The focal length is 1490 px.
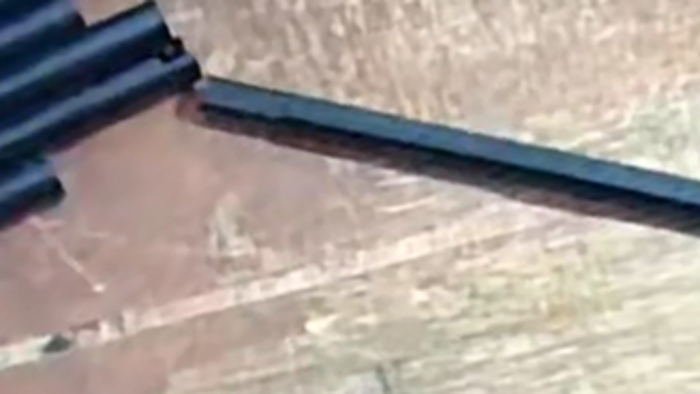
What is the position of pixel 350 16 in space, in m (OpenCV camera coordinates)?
(0.000, -0.046, 0.378)

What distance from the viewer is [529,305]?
1.146ft

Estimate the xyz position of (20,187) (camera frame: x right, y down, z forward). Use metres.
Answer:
(-0.080, -0.002, 0.361)

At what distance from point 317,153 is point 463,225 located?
3.9cm

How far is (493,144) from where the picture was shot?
362 millimetres

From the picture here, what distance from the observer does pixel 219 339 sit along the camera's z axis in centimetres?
34.8

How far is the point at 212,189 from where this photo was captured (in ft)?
1.181

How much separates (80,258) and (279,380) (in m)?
0.056

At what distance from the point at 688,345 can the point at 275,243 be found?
0.099 metres

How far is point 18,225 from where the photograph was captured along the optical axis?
1.175ft

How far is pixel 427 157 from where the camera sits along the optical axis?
36.1cm

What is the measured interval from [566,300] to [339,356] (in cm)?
5.5

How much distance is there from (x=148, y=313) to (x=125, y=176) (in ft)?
0.113

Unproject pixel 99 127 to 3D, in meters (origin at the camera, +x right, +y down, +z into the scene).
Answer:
(-0.061, -0.017, 0.364)

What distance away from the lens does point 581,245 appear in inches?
13.99

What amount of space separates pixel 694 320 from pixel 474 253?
53 mm

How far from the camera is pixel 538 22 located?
376 mm

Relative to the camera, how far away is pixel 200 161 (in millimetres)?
361
